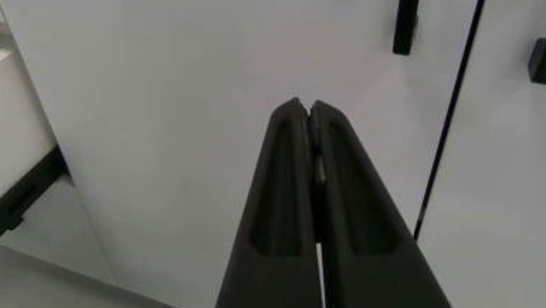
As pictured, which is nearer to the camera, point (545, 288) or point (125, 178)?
point (545, 288)

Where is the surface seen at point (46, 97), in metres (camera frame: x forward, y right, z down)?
(0.454, -0.220, -0.055)

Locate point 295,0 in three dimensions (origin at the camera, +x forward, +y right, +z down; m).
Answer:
(0.274, 0.015, -0.092)

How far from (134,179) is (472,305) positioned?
0.338 metres

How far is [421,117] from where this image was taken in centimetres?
28.5

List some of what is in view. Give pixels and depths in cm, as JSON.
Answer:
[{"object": "cabinet door", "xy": [248, 0], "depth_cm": 29.2}]

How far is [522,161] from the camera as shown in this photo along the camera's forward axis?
0.912 feet

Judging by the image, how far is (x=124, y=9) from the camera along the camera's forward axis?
343mm

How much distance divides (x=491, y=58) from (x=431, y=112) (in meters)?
0.049

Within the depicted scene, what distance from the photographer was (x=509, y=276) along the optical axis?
34.4 cm

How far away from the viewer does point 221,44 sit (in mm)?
325

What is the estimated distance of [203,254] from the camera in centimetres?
53.1

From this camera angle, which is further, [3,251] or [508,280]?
[3,251]

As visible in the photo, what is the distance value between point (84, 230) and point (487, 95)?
1.726 feet

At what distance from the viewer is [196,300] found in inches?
24.24

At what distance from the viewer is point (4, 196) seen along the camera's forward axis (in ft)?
1.578

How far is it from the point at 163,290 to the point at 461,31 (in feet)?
1.736
